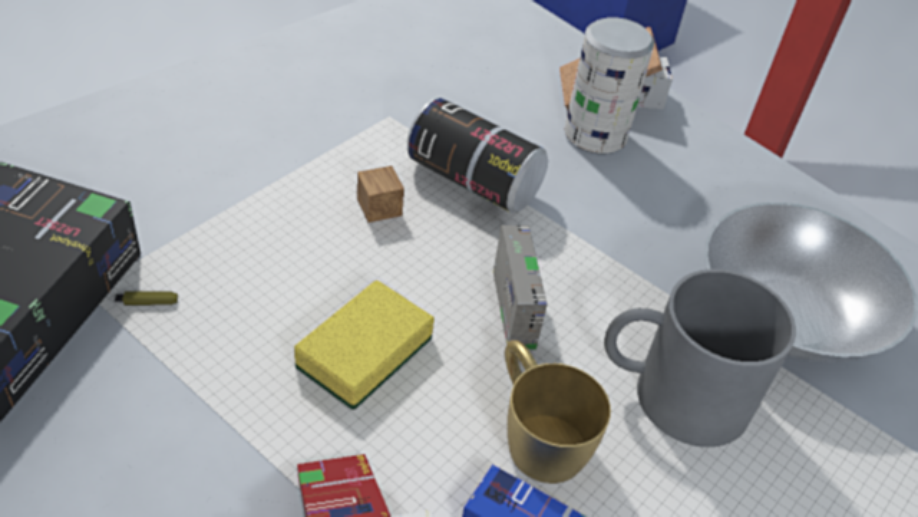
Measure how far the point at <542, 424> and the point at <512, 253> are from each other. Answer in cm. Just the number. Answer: 13.9
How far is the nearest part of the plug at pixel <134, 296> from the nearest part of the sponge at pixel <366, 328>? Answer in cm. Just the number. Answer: 11.5
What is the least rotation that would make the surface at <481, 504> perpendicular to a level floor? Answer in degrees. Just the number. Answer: 89
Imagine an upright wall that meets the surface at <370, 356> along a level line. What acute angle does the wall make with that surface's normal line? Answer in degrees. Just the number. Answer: 0
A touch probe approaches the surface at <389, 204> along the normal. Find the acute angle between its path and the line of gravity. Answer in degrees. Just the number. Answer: 90
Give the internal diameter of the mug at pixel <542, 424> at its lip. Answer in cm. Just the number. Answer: 6.9
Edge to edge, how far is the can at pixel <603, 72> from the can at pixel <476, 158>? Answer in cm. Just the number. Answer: 7.9
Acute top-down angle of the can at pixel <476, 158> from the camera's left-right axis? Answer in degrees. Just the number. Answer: 35
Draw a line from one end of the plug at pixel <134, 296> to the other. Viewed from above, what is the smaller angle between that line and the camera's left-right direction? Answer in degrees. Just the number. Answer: 5
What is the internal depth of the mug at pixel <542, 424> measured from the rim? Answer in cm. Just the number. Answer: 5.6
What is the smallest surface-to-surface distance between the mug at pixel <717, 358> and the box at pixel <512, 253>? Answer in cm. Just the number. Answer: 4.9
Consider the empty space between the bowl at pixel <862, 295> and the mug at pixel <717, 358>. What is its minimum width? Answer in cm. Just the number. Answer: 0.7
